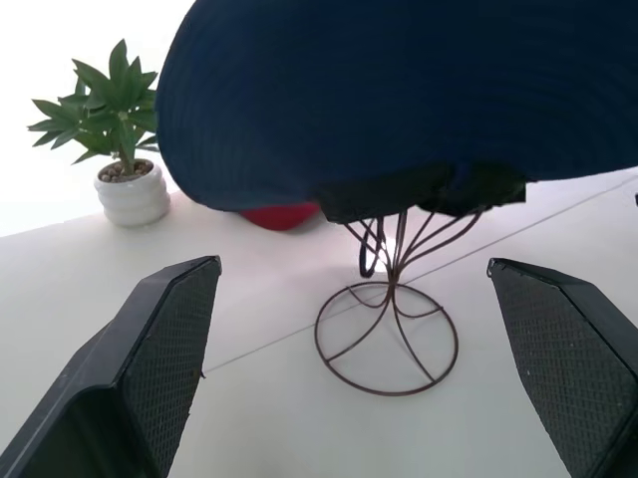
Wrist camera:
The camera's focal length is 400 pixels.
Q: Which is farther from the spot the photo was taken from, the potted plant at (117, 149) or point (201, 54)?
A: potted plant at (117, 149)
Q: Ranking point (374, 71) and point (158, 292) by distance from the camera, which comes out farther?
A: point (374, 71)
Q: Let me know how far beyond point (524, 276) point (261, 363) sits along the viewing direction. I need it in centimetres. Leave out the unit.
A: 29.6
Q: Which one is more distant from the lens: point (521, 368) or point (226, 74)?
A: point (226, 74)
